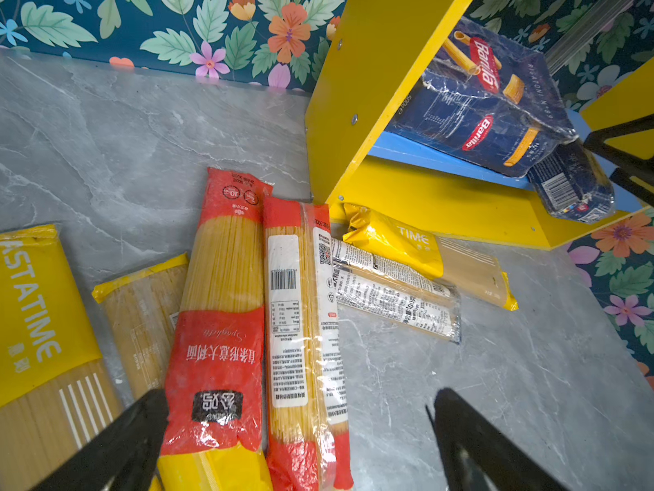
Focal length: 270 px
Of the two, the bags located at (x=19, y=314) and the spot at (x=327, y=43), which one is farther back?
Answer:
the spot at (x=327, y=43)
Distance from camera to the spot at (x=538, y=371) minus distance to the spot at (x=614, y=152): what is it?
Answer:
~0.158 m
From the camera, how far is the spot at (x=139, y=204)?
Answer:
~0.309 m
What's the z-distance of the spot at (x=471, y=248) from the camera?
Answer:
~0.509 m
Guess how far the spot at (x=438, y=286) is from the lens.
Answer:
~0.398 m
